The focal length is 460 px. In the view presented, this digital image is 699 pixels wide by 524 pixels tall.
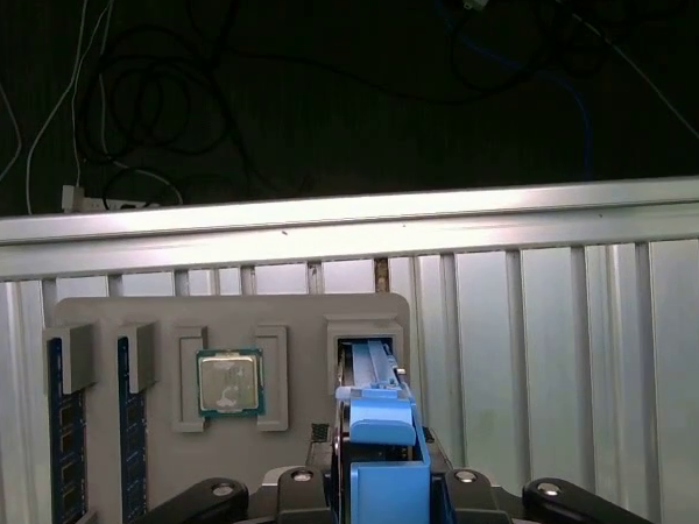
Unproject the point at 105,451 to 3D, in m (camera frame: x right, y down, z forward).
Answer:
(-0.142, 0.110, 0.265)

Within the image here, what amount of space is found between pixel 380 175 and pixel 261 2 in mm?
496

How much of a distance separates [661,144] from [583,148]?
0.642 feet

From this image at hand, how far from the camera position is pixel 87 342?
0.26 metres

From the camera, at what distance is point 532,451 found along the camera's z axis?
279 mm

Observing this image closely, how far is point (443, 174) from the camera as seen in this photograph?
1108 millimetres

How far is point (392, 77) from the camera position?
43.33 inches

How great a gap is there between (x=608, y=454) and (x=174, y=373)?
265mm

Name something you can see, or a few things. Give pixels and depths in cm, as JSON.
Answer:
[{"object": "disk", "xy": [374, 388], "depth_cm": 15.0}, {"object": "grey tray", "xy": [294, 318], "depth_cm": 26.9}]

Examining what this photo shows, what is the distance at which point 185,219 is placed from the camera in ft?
0.90

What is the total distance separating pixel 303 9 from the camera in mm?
1091

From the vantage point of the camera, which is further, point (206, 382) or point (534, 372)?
point (534, 372)

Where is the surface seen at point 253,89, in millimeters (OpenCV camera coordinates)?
(-229, -412, 1097)

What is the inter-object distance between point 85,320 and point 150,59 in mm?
1033

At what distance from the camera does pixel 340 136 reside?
1.10 metres

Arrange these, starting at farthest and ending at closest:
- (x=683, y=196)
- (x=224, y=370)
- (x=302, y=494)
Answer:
(x=683, y=196)
(x=224, y=370)
(x=302, y=494)

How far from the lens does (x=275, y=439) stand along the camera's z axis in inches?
10.59

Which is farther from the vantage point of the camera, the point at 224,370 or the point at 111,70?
the point at 111,70
